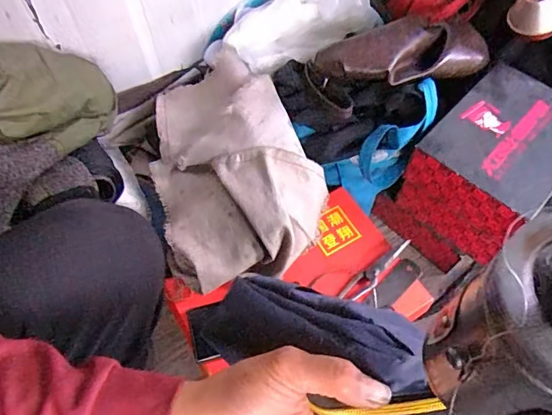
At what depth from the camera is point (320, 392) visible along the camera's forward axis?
266mm

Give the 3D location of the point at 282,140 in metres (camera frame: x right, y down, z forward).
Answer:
(0.009, -0.089, 0.603)

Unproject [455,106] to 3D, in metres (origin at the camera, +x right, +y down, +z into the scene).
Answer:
(0.243, -0.137, 0.625)

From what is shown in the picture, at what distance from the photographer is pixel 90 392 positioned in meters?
0.271

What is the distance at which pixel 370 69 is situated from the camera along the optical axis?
584mm

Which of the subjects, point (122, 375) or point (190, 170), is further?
point (190, 170)

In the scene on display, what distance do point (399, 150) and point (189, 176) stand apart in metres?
0.293

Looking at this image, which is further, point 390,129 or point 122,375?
point 390,129

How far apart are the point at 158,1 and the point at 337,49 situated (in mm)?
256

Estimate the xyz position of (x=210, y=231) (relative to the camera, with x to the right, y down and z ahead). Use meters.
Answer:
(-0.085, 0.031, 0.585)

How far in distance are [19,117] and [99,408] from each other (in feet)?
1.247

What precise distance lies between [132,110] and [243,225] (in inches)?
11.29

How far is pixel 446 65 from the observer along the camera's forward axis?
60.4 centimetres

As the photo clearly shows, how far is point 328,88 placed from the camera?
2.060ft

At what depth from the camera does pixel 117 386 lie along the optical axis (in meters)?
0.277

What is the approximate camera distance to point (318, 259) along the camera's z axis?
0.626 meters

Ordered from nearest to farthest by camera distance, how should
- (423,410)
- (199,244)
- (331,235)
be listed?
(423,410), (199,244), (331,235)

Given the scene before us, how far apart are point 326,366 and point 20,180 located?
413 millimetres

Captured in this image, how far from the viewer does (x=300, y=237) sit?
2.002 ft

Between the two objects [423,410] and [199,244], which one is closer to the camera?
[423,410]

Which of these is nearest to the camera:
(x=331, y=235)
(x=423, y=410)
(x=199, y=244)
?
(x=423, y=410)

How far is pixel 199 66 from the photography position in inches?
27.80

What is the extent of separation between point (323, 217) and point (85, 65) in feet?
1.243
